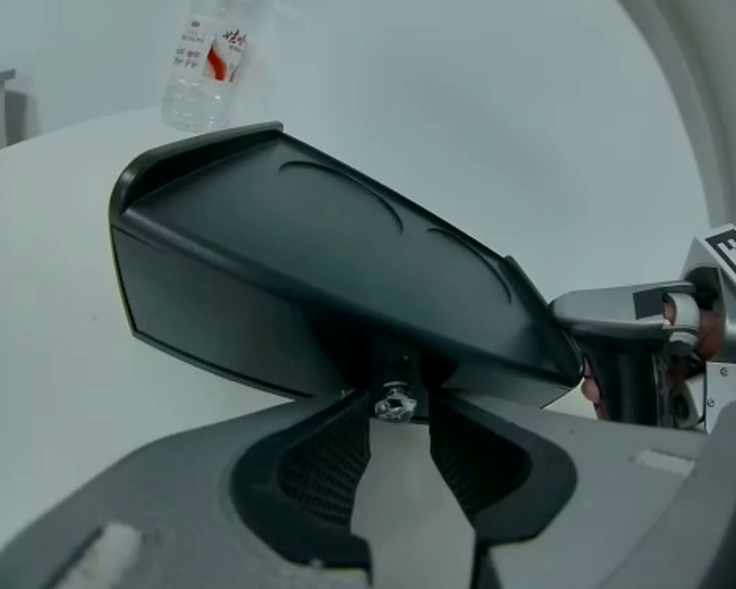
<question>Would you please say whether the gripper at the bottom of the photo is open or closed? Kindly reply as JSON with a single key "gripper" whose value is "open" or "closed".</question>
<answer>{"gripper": "open"}</answer>
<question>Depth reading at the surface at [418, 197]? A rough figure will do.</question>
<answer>About 37 cm from the camera.</answer>
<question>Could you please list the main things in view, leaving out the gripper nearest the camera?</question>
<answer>clear plastic bottle, large dark panel-like object, small shiny metal knob, another gripper device, white table</answer>
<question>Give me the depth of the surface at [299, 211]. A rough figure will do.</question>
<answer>About 10 cm.</answer>
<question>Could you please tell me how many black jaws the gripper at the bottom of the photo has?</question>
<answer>two</answer>
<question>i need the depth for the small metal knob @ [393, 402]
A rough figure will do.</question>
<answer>I'd say 9 cm.</answer>
